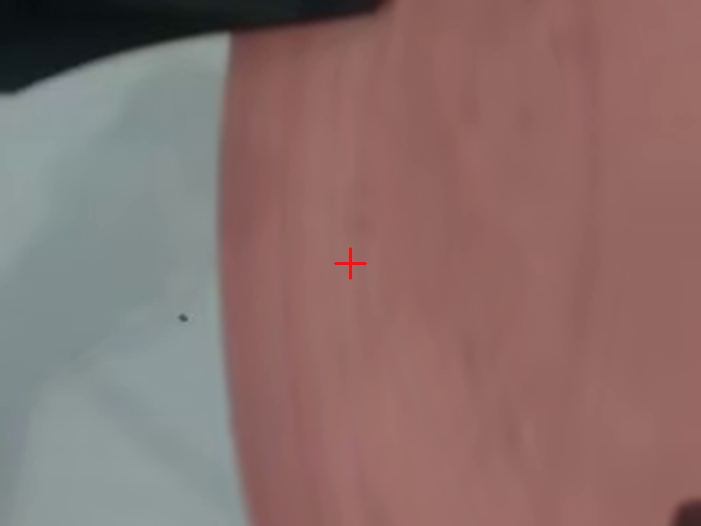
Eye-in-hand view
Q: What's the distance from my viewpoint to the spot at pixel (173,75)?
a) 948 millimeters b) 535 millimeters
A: b
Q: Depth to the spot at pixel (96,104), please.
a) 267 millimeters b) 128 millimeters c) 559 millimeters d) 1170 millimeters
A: c
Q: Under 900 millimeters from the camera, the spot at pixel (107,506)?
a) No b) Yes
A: b
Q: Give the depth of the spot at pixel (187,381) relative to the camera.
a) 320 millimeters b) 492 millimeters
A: b
